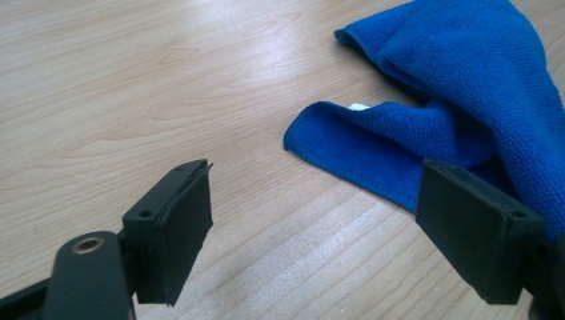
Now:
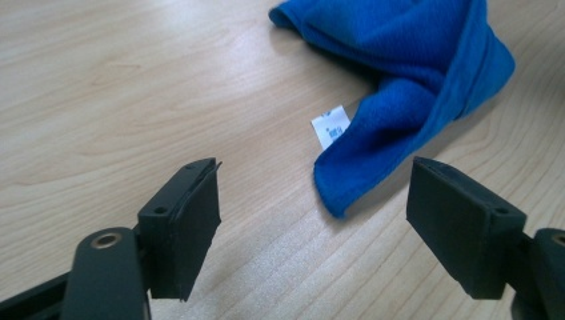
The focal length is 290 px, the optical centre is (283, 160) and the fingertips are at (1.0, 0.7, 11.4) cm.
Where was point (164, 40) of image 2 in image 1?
[219, 28]
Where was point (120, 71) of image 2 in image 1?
[183, 53]
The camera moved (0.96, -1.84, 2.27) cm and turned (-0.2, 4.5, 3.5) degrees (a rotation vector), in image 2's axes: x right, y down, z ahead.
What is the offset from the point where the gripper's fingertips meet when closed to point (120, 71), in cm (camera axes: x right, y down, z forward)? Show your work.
Same point in image 1: (183, 53)
Lens distortion: small
Without the rotation = (183, 53) rotated by (0.2, -4.5, -3.5) degrees = (150, 56)
Disparity in x = 150 − 120 = 30 px
Pixels from centre = 150 − 283 = -133 px
Depth = (focal length × move right − pixels from centre × move ahead) / disparity = (290 × 0.96 − (-133) × 2.27) / 30 = (278.4 − (-301.91)) / 30 = 580.31 / 30 = 19.3 cm
Right of the camera = (x − centre x) × depth / focal length = (120 − 283) × 19.3 / 290 = -10.8 cm
Down from the camera = (y − centre y) × depth / focal length = (71 − 160) × 19.3 / 290 = -5.9 cm
Offset = (right, down, depth) − fingertips = (-10.8, -5.9, 19.3) − (1.0, 0.7, 11.4) = (-11.8, -6.6, 7.9) cm
Would closing now pinch that exact spot? no
